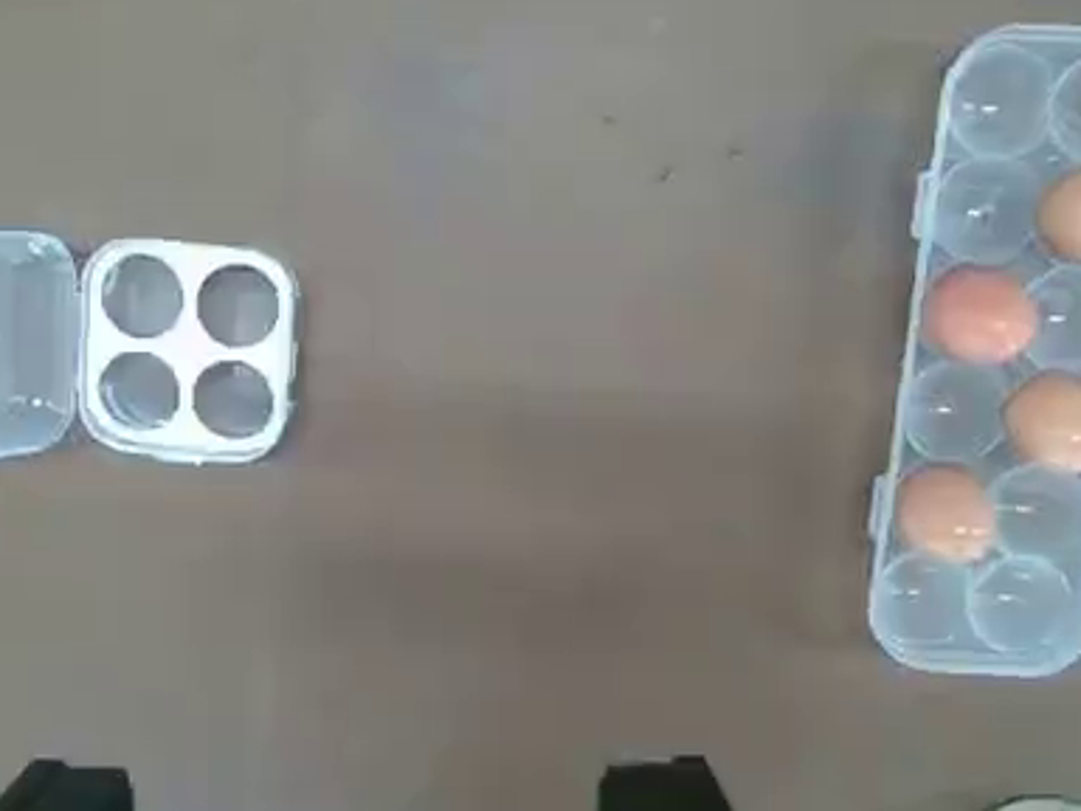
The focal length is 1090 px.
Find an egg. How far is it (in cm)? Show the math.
Location: (1057, 420)
Edge pixels: (1044, 462), (1075, 377)
Apparent size = sqrt((1075 - 1044)**2 + (462 - 377)**2) = 90 px
True size ~ 4.2 cm
Distance = focal length * true size / apparent size = 1090 * 4.2 / 90 = 50.9 cm
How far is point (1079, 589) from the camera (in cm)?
53.8
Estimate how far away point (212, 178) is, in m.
0.54
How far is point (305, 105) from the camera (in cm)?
53.0
